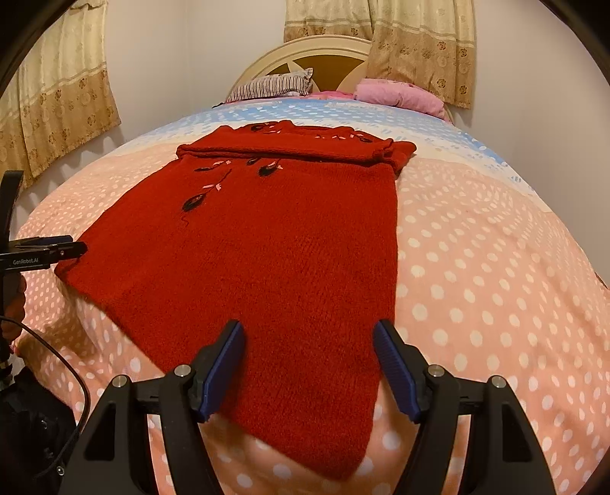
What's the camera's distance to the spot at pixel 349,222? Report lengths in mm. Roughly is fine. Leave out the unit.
177

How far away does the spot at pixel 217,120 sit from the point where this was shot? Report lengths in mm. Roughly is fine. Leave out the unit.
694

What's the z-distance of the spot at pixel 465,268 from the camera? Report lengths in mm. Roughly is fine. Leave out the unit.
143

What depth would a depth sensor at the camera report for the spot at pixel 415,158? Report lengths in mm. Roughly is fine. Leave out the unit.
347

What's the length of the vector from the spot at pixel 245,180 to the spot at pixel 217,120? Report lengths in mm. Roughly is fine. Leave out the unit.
680

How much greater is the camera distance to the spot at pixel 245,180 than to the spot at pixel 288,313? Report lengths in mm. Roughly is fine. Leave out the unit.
110

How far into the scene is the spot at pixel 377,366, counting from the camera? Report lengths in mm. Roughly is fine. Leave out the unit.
104

